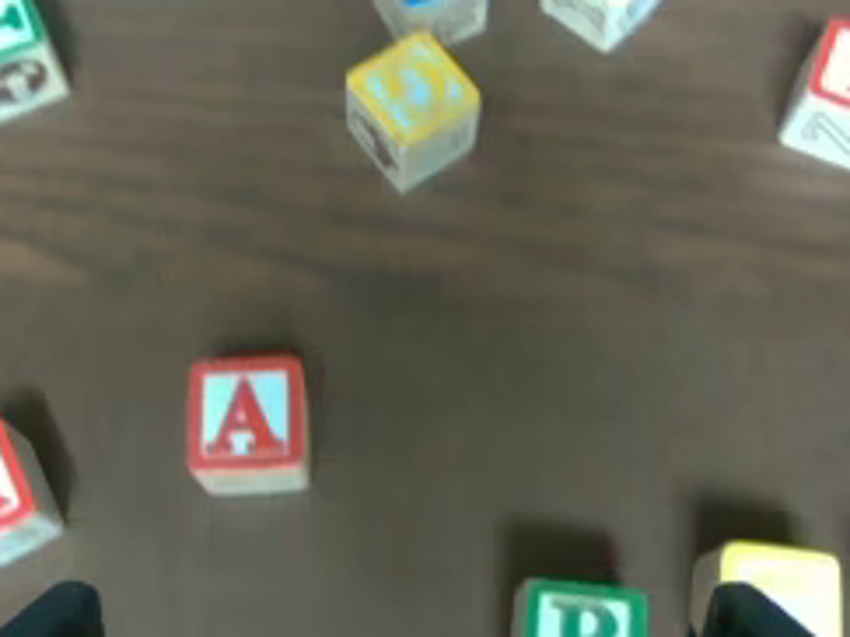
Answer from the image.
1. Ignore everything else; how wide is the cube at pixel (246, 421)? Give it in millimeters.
31
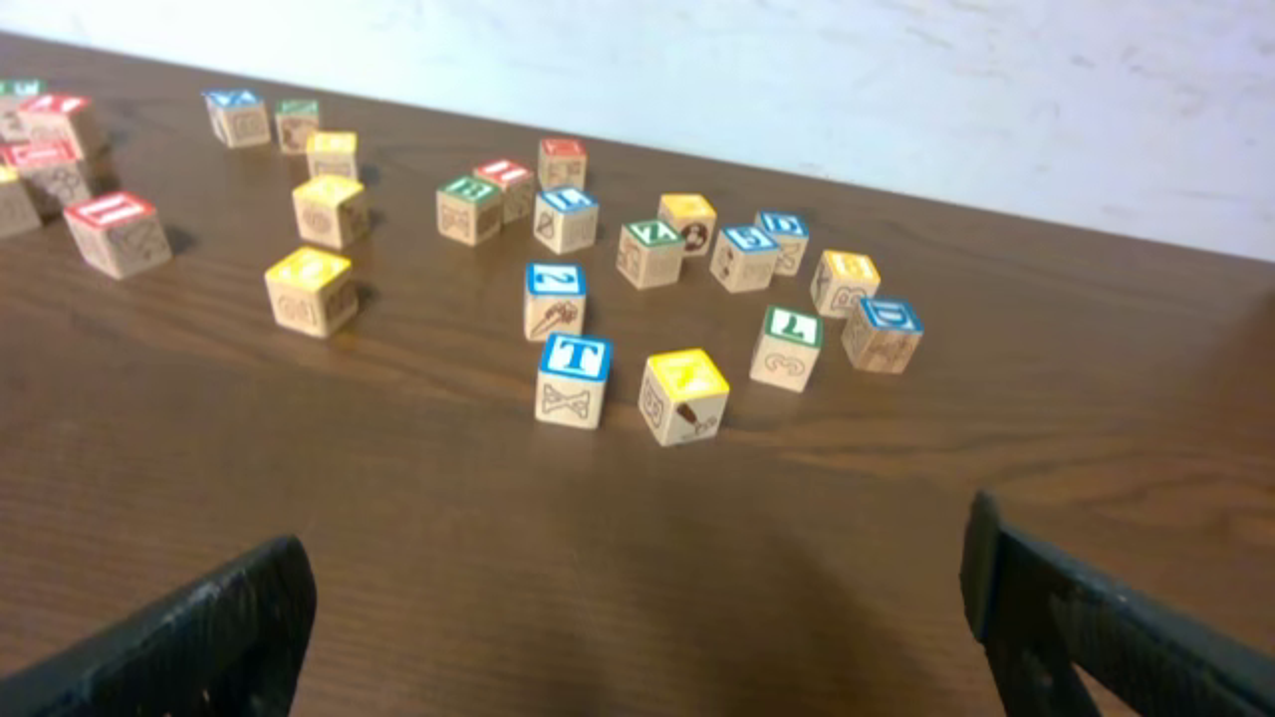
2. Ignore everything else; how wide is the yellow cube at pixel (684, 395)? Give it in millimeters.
41
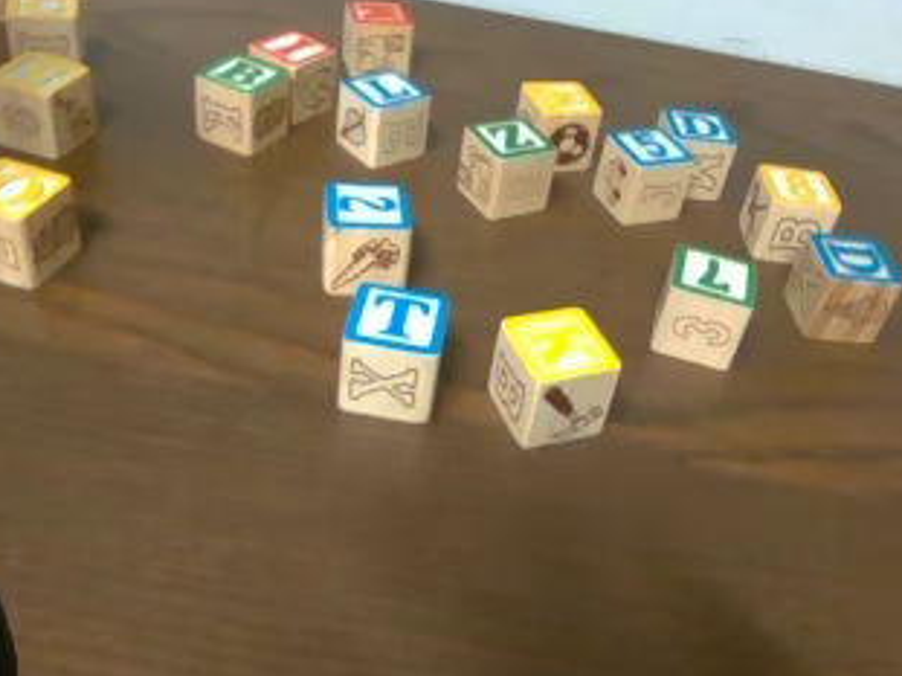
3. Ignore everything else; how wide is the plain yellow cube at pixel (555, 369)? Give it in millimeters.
44
